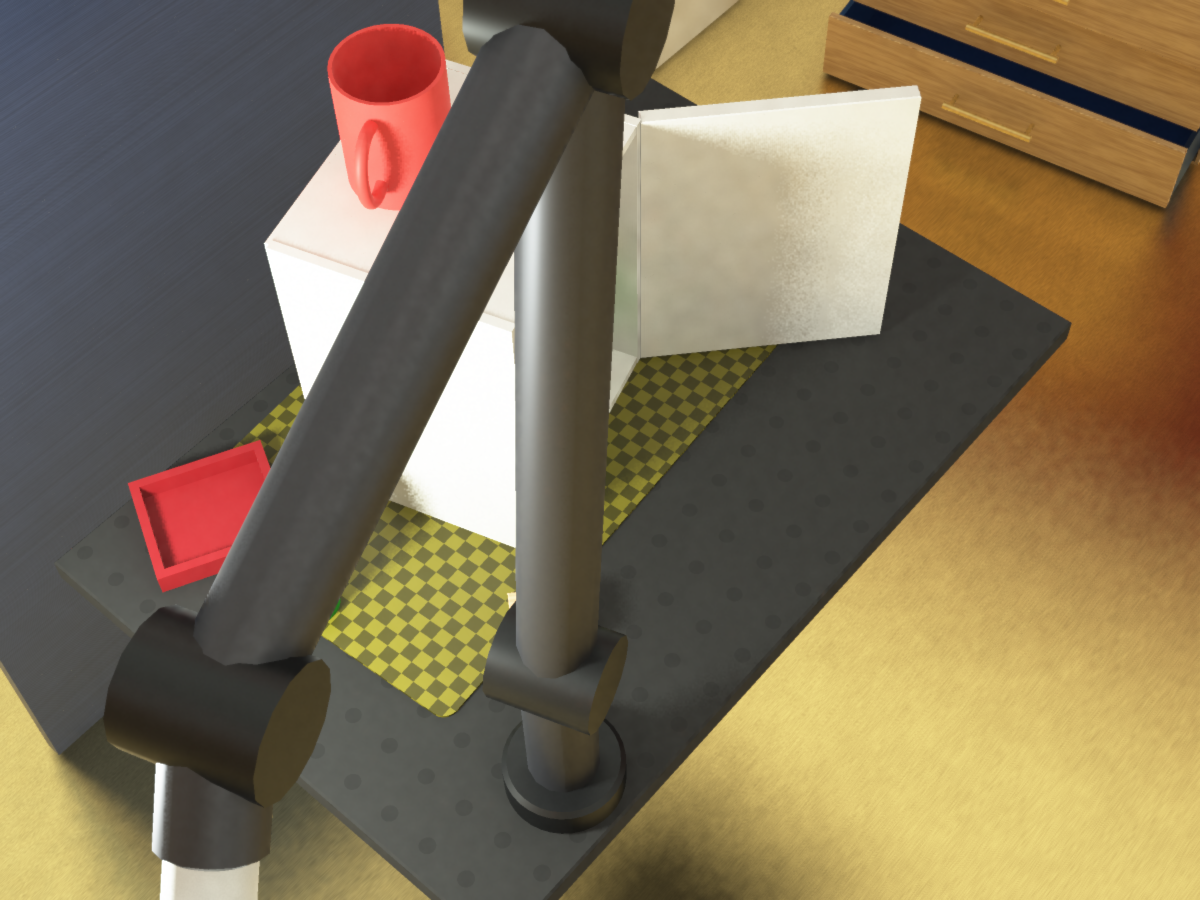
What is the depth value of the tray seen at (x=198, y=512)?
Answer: about 151 centimeters
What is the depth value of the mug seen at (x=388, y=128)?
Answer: about 124 centimeters
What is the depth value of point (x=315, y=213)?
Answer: about 131 centimeters
